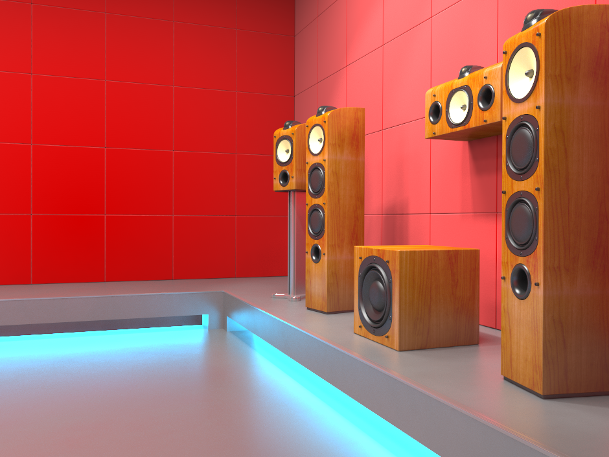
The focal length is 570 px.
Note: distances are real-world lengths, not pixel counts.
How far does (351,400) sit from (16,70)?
3345 mm

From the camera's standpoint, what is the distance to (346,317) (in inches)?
109

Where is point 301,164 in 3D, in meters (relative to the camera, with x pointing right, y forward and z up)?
(-0.02, 3.33, 0.37)

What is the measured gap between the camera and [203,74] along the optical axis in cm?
451

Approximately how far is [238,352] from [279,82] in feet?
8.18

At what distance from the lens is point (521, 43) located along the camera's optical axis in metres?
1.60

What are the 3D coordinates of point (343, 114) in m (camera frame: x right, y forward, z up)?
(0.19, 2.87, 0.57)

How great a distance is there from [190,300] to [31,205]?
142 cm

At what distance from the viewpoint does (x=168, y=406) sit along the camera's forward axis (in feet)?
7.22

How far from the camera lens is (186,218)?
4.47m

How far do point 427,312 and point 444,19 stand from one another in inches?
60.5

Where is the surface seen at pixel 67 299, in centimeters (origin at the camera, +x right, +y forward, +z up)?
(-142, 343, -42)

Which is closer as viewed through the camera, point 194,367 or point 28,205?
point 194,367

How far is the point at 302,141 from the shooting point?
333 centimetres

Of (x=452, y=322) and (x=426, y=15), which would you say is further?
(x=426, y=15)

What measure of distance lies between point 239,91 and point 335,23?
3.32ft

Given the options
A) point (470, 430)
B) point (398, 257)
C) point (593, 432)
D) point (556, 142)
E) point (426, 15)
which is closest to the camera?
point (593, 432)

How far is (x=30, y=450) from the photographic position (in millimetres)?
1766

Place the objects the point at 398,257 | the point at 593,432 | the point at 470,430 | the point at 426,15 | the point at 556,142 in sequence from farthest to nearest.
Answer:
the point at 426,15
the point at 398,257
the point at 556,142
the point at 470,430
the point at 593,432

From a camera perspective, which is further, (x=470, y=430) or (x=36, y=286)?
(x=36, y=286)

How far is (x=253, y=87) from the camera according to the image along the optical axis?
15.3ft

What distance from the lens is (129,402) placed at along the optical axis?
224 cm

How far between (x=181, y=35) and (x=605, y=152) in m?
3.63
